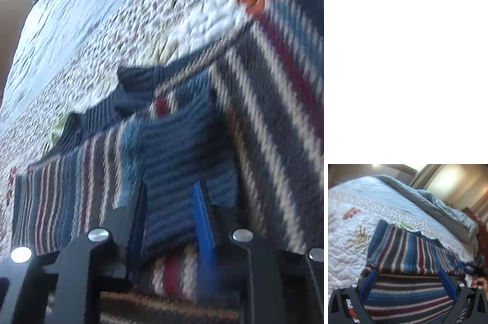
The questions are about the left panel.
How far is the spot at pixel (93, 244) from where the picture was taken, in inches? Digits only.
3.0
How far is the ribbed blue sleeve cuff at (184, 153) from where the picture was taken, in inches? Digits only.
6.2
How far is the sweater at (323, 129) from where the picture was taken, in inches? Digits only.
4.0
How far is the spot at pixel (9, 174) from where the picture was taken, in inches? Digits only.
22.1
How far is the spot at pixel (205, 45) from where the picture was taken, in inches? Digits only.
7.7
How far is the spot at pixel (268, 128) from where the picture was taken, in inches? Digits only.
4.9
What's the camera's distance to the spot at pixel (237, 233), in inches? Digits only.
3.1
